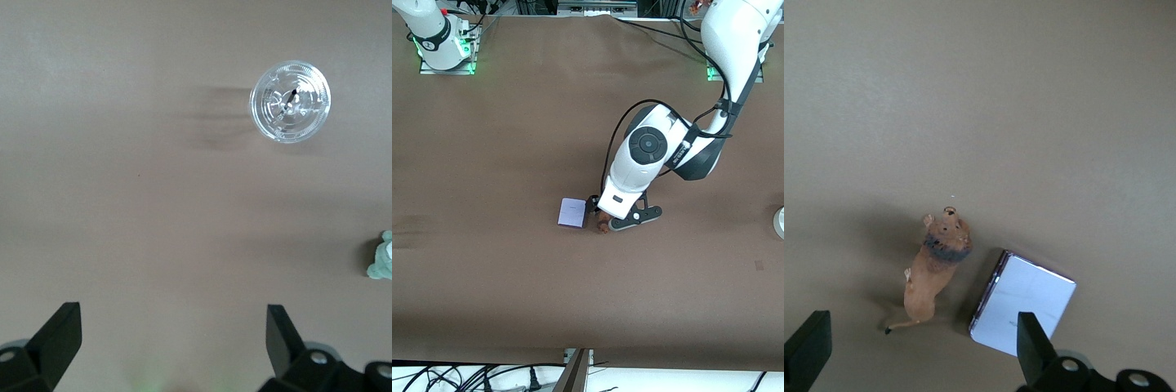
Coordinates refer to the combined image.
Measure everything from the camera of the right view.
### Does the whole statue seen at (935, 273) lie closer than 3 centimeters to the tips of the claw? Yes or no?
no

